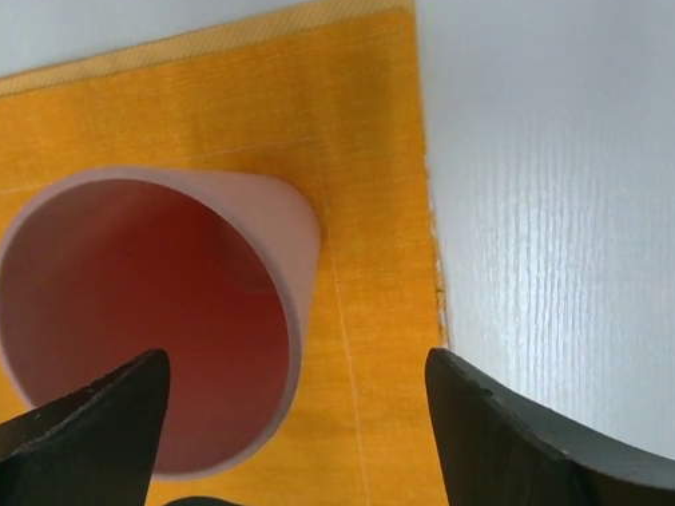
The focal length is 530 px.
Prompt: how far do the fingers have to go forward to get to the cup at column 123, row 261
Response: 4.9 cm

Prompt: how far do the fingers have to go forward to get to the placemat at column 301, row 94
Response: 13.2 cm

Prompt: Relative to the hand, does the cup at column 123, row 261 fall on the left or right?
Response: Left

